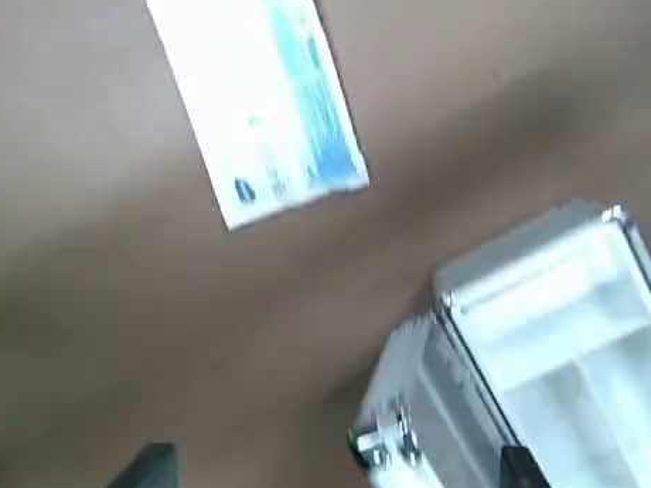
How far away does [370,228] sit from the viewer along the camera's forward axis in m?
0.53

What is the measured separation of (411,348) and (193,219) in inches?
11.16

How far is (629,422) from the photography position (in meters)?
0.43

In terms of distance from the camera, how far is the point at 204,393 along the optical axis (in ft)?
1.91

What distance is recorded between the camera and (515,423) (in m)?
0.44

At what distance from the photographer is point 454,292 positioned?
414 millimetres

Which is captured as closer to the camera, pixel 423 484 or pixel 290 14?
pixel 423 484

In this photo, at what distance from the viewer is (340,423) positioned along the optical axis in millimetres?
569

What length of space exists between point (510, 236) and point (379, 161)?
13.9 cm

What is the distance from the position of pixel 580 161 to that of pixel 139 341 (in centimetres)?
47.3

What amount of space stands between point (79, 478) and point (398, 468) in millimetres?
488

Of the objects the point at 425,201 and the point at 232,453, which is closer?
the point at 425,201

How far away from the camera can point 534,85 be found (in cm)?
49.2

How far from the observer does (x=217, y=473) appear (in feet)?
1.95

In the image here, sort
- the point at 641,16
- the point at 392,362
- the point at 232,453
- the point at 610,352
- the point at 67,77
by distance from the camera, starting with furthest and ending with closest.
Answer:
the point at 232,453, the point at 67,77, the point at 641,16, the point at 610,352, the point at 392,362

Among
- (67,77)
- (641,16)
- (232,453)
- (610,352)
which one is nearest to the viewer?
(610,352)

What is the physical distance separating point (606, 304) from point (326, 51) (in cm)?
32.4

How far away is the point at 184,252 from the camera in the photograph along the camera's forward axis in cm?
56.0

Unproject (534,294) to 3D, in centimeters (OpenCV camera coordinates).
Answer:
(16.6, 4.0, 42.4)

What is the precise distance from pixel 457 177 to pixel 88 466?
19.86 inches

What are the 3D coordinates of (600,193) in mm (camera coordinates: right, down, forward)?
(258, -48, 498)

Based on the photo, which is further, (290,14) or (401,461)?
(290,14)

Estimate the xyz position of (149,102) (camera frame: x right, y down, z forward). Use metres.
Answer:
(-0.165, -0.133, 0.540)
